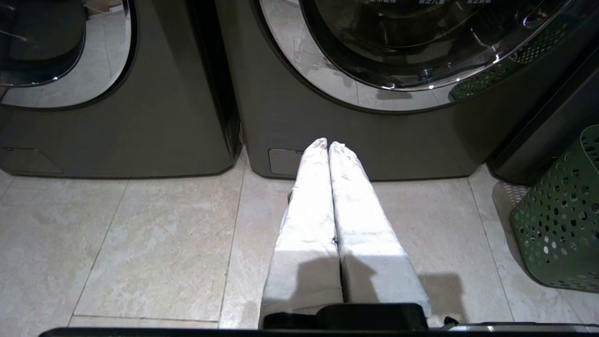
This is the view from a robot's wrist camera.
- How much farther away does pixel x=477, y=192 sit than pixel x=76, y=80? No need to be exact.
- about 30 cm
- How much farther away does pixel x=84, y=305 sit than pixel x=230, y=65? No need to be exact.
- about 11 cm
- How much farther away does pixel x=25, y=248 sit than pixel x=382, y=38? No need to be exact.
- about 25 cm
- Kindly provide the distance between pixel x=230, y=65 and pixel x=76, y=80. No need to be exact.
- about 30 cm
